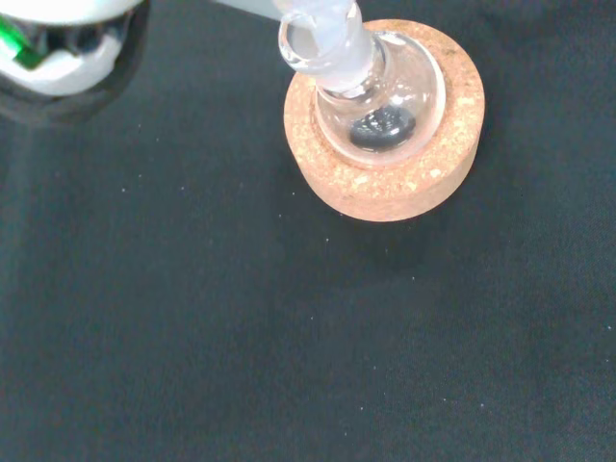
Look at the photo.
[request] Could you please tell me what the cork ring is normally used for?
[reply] It is normally used to hold a round-bottomed flask steady and upright.
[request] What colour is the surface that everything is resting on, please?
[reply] Black or very dark grey
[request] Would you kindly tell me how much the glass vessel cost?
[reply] I'm sorry, but I can't tell its price from a photo.
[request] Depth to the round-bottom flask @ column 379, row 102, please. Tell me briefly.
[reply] The distance from the camera to the round-bottom flask @ column 379, row 102 is 20.8 centimetres.
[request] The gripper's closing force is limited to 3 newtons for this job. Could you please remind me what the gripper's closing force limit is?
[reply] The closing force limit is 3 newtons.
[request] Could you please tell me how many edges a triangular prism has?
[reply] A triangular prism has nine edges.
